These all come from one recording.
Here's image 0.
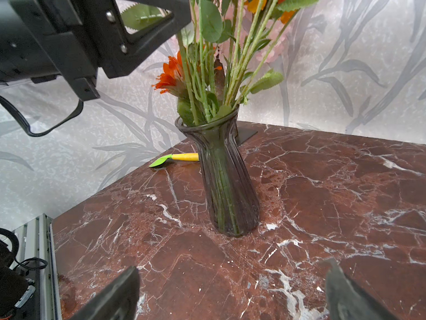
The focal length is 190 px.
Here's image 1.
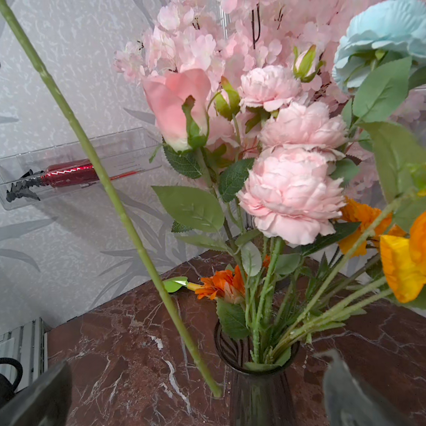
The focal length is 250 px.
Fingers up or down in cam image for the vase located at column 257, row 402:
down
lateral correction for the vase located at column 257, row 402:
right
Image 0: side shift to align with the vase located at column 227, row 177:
left: 0.9cm
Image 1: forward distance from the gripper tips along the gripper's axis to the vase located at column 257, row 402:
12.2cm
